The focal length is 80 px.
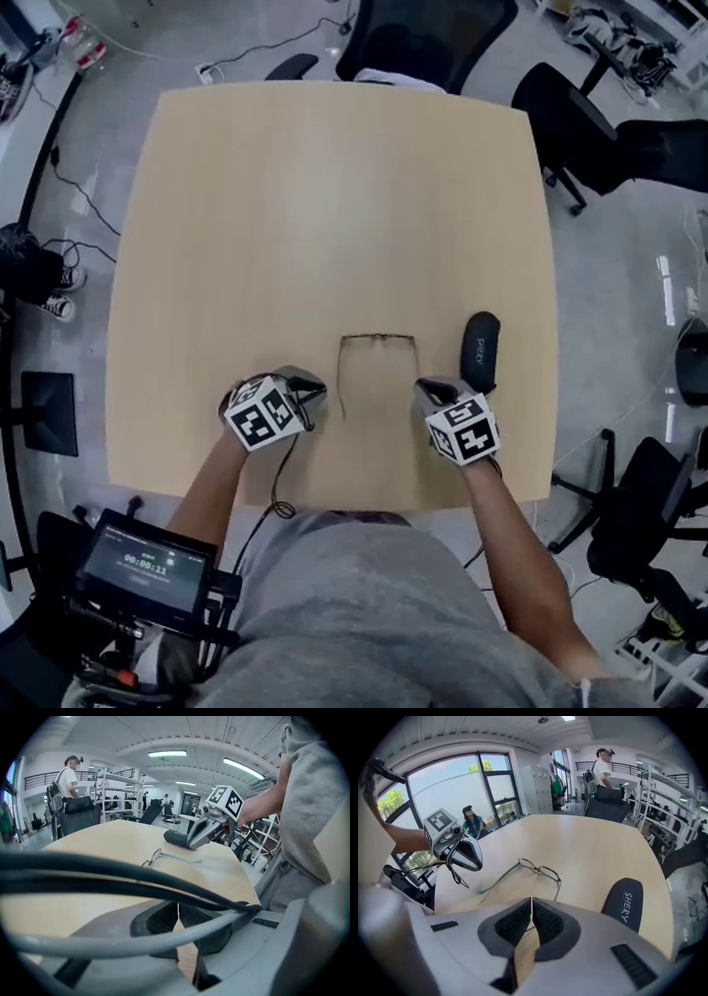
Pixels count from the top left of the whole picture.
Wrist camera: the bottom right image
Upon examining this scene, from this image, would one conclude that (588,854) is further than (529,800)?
No

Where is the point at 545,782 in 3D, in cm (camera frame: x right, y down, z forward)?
(37.1, -221.4, 194.0)

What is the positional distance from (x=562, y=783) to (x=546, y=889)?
4038 millimetres

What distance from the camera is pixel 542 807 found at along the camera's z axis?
2.246m

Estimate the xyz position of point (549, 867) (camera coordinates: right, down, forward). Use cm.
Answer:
(5.1, 3.0, 25.3)

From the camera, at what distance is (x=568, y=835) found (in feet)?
1.249

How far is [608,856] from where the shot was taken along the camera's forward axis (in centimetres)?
23.2

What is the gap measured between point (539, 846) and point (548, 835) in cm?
11.0

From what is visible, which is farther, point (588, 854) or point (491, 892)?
point (588, 854)

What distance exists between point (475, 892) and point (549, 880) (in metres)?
0.236

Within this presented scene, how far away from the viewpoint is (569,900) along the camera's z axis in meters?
0.164

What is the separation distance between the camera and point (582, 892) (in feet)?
0.555

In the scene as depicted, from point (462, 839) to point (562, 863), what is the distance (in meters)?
0.312

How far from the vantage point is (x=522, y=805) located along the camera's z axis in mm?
2425

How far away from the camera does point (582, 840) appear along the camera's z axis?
1.074 ft

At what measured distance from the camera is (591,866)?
0.715 ft

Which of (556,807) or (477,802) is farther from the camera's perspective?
(556,807)
